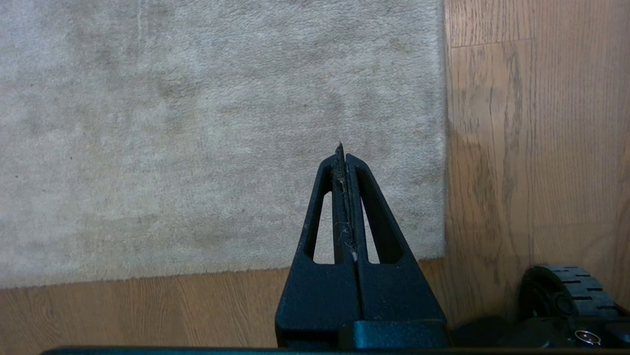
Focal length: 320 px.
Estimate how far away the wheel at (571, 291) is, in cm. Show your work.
Actual span: about 12.2 cm
Opposite edges: (519, 293), (603, 290)
Span in the image = sqrt((603 - 519)^2 + (293 - 290)^2) = 84 px
Distance = focal length * actual span / span in the image = 320 * 12.2 / 84 = 46.5 cm
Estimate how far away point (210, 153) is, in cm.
53.4
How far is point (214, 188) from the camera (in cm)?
54.4
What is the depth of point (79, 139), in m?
0.547
